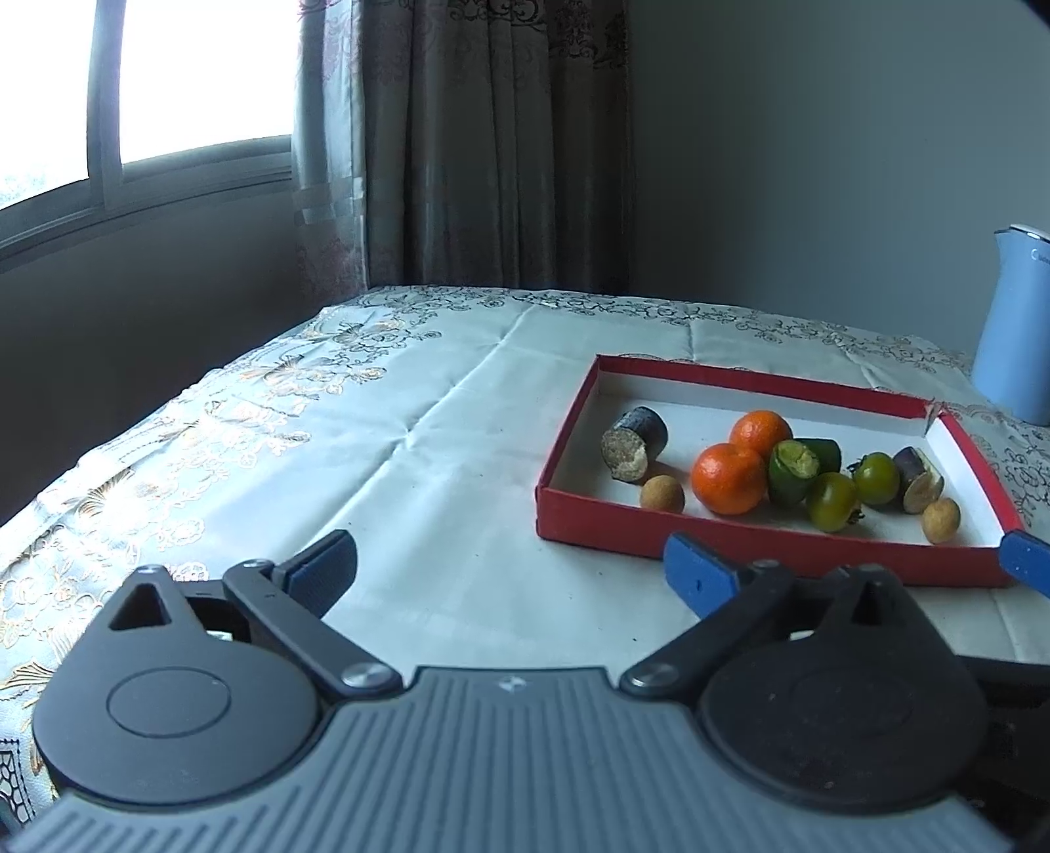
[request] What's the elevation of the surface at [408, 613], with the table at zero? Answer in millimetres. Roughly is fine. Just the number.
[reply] 0
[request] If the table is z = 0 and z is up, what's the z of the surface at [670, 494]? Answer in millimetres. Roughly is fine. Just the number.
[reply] 22
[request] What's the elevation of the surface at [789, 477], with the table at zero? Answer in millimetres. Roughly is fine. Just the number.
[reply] 34
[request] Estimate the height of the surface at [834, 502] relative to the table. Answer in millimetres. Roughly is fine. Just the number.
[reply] 25
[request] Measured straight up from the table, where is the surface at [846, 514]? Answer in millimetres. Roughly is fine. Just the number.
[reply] 20
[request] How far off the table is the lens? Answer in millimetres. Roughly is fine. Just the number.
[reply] 180
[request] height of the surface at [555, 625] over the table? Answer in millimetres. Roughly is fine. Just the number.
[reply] 0
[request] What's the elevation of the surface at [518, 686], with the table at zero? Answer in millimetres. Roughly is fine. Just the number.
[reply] 119
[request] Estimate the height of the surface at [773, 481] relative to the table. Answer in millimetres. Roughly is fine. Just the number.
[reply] 27
